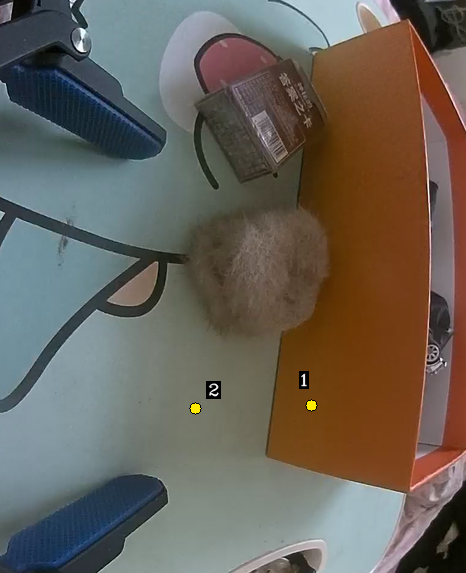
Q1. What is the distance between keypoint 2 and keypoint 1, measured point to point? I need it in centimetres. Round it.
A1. Roughly 5 centimetres.

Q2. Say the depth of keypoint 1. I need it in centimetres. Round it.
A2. I'd estimate 14 centimetres.

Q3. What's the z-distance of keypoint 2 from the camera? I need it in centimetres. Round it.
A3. Approximately 13 centimetres.

